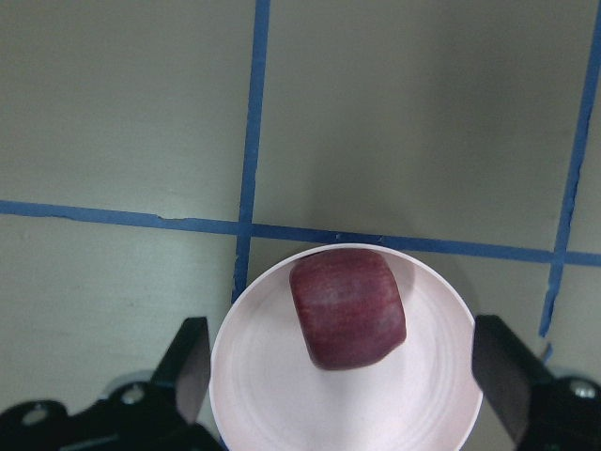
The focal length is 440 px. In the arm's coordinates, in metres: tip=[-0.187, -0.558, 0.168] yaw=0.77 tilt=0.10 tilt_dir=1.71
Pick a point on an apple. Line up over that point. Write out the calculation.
Apple: pixel (345, 290)
Where the gripper would land: (319, 263)
Gap right in the image ≈ 0.014 m
Gap up in the image ≈ -0.013 m
Image right, in the arm's axes = (cos(yaw), sin(yaw)) = (cos(0.77), sin(0.77)) = (0.718, 0.696)
Image up, in the arm's axes = (-sin(yaw), cos(yaw)) = (-0.696, 0.718)
Move = gap right × image right + gap up × image up = 0.014 × (0.718, 0.696) + (-0.013) × (-0.696, 0.718) = (0.019, 0.000) m
Target = tip + move = (-0.187, -0.558) + (0.019, 0.000) = (-0.168, -0.558) m
Length of the move = √(0.019² + 0.000²) = 0.019 m
Already lined up (within 0.02 m)? 0.019 < 0.02, so yes
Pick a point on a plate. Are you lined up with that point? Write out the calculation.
Plate: pixel (414, 401)
Where the gripper would land: (319, 263)
Gap right in the image ≈ 0.077 m
Gap up in the image ≈ -0.122 m
Image right, in the arm's axes = (cos(yaw), sin(yaw)) = (cos(0.77), sin(0.77)) = (0.718, 0.696)
Image up, in the arm's axes = (-sin(yaw), cos(yaw)) = (-0.696, 0.718)
Move = gap right × image right + gap up × image up = 0.077 × (0.718, 0.696) + (-0.122) × (-0.696, 0.718) = (0.140, -0.034) m
Target = tip + move = (-0.187, -0.558) + (0.140, -0.034) = (-0.047, -0.592) m
Length of the move = √(0.140² + (-0.034)²) = 0.144 m
Lined up (within 0.02 m)? 0.144 ≥ 0.02, so no
